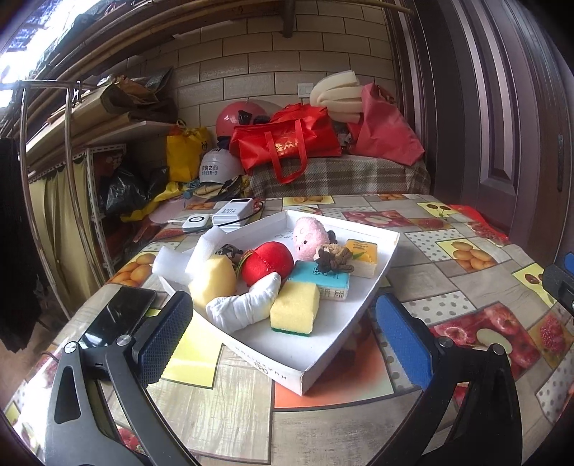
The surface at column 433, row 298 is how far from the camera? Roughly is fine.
25cm, roughly.
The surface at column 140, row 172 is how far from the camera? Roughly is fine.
That's 94cm.
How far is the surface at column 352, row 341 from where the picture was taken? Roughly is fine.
Maybe 20cm.
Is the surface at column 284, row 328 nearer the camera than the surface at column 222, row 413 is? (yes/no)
No.
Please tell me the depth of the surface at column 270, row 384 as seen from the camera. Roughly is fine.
Looks like 16cm.
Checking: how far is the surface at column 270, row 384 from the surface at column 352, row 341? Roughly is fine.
Around 9cm.
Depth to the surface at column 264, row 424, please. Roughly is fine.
About 13cm from the camera.
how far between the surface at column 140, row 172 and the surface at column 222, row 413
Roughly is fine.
Just about 116cm.
